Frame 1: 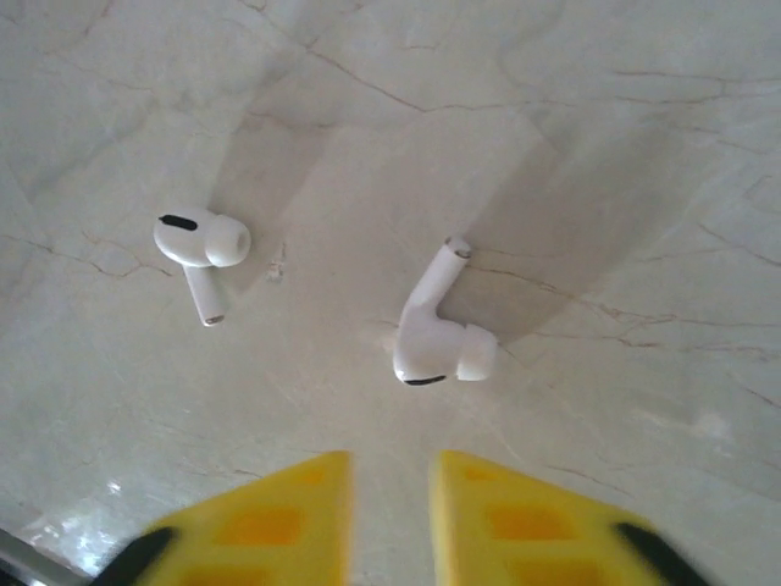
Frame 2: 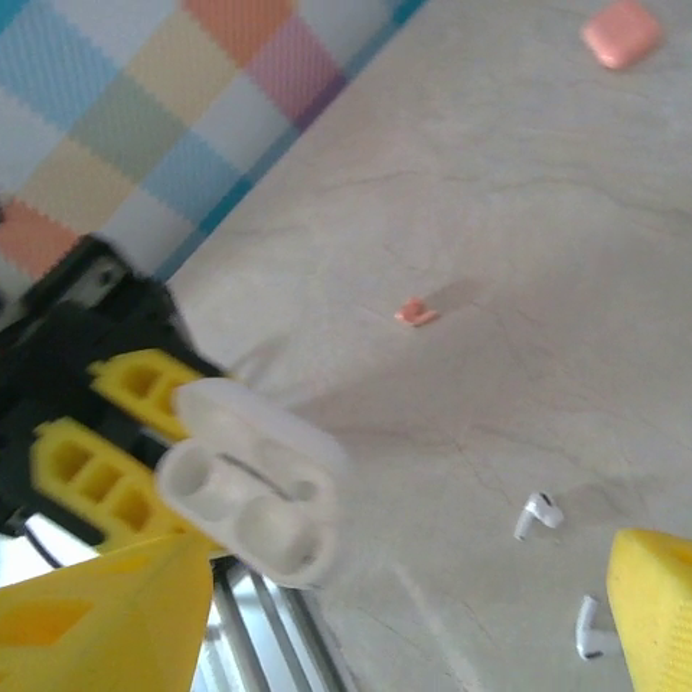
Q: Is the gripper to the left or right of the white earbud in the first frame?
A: Right
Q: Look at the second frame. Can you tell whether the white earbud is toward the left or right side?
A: Right
